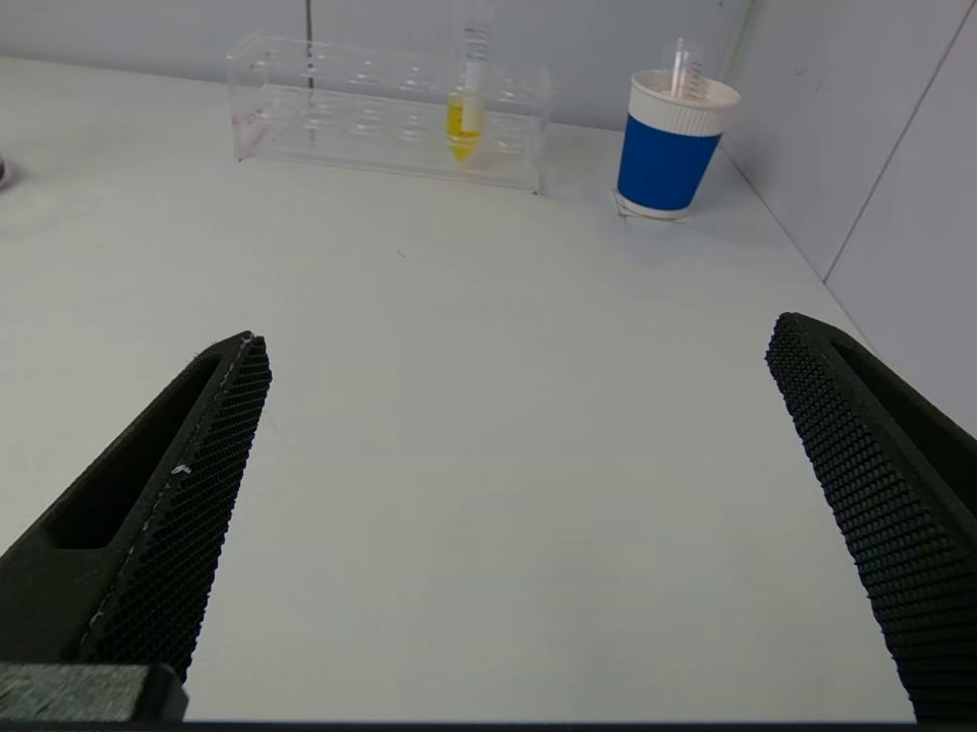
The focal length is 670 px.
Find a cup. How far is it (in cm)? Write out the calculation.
Location: (677, 125)
Opposite edges: (663, 219), (684, 98)
Size in the image = √((684 - 663)² + (219 - 98)²) = 123 px
Real size ≈ 9.0 cm
Distance from the camera = focal length · real size / size in the image = 670 · 9.0 / 123 = 49.0 cm
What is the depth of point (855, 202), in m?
0.435
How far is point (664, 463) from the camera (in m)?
0.304
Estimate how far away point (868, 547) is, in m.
0.093
